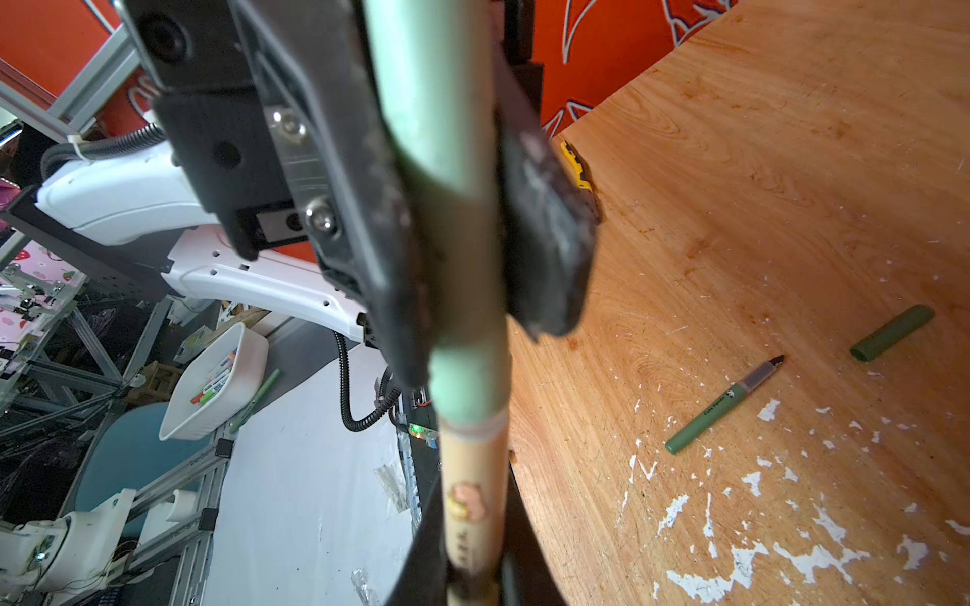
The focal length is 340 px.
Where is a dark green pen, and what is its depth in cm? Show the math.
Location: (745, 386)
Endpoints: (669, 451), (780, 355)
Size in pixels = sqrt((780 - 669)^2 + (451 - 355)^2) = 147 px
Real size ≈ 12.1 cm
Distance from the camera = focal length * real size / size in pixels = 340 * 12.1 / 147 = 28.0 cm
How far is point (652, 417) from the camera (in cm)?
32.1
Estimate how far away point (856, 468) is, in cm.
24.4
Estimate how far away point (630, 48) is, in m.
0.584
